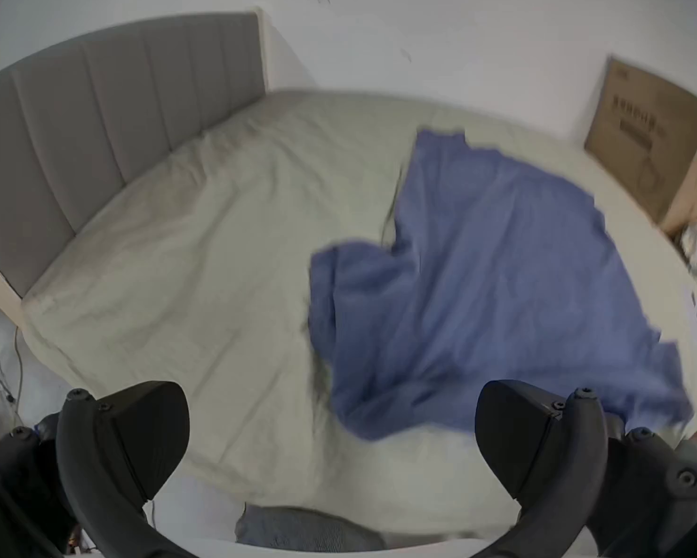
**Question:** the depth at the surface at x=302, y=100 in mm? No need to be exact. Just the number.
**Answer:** 737

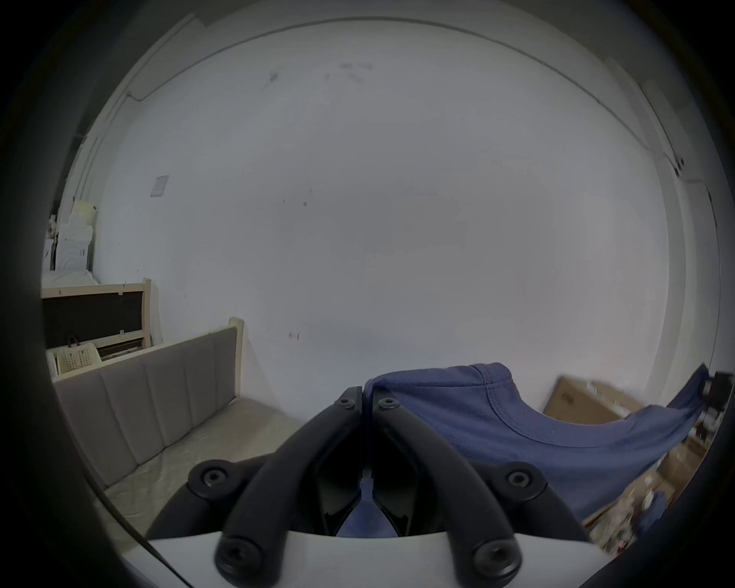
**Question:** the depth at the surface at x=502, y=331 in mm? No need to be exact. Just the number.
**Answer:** 742

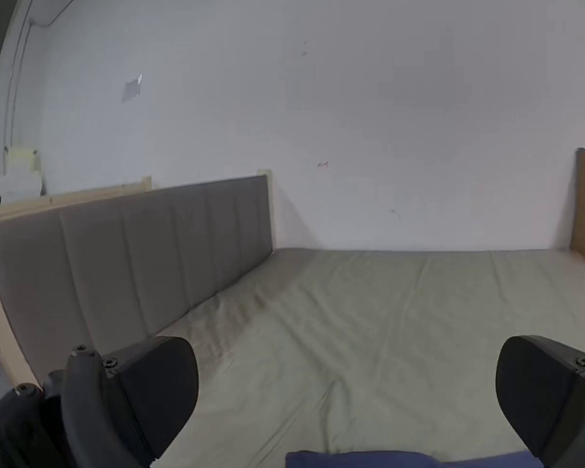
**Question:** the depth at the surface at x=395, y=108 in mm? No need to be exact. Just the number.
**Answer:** 1014

